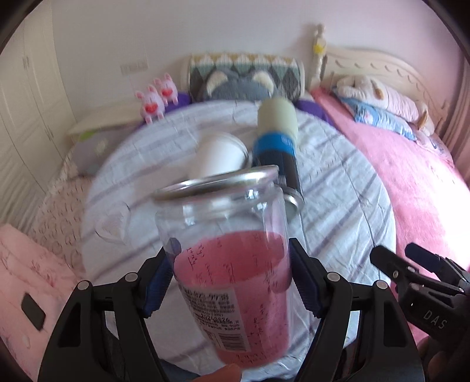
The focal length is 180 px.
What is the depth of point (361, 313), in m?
0.056
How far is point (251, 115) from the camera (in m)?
0.400
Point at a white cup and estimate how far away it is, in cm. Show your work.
Location: (221, 153)
Edge pixels: (195, 157), (245, 147)
Size in pixels = √((245 − 195)² + (157 − 147)²) = 51 px
Actual size ≈ 6.4 cm
Distance from the camera = focal length × actual size ÷ size in pixels = 180 × 6.4 ÷ 51 = 22.6 cm
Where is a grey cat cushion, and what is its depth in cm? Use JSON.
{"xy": [224, 84], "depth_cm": 82.1}
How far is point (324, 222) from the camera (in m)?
0.210
